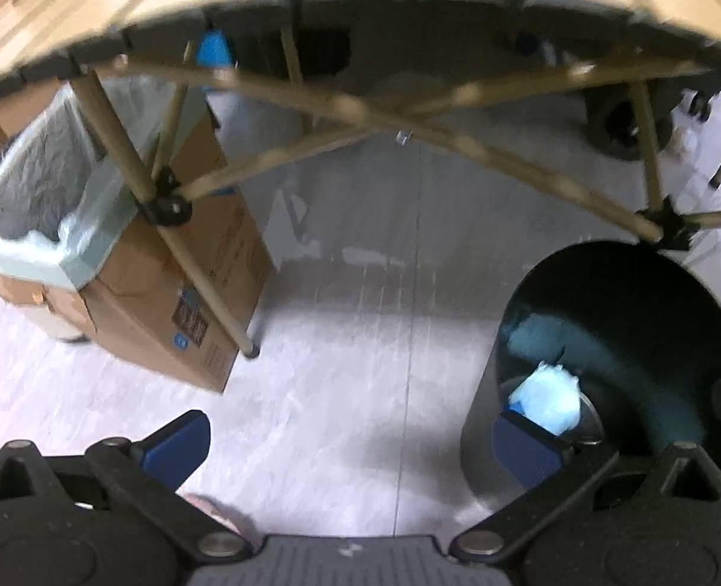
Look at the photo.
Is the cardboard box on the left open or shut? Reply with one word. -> Open
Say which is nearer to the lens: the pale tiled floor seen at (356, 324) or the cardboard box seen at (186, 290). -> The cardboard box
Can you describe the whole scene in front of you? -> My gripper's two blue-padded fingers are spread apart over a pale floor, beneath the edge of a wooden surface with crossed tubular legs. To the left is a cardboard box lined with a plastic bag, and to the right is a dark round bin with a pale crumpled wad inside. More dark objects sit in the shadowy background.
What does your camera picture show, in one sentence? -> It shows a gripper over a pale floor, with a bag-lined cardboard box on the left, a dark bin on the right and the crossed legs of a piece of furniture above.
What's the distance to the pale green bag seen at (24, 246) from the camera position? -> About 11.4 inches
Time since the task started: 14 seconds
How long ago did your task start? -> My task started 14 seconds ago.
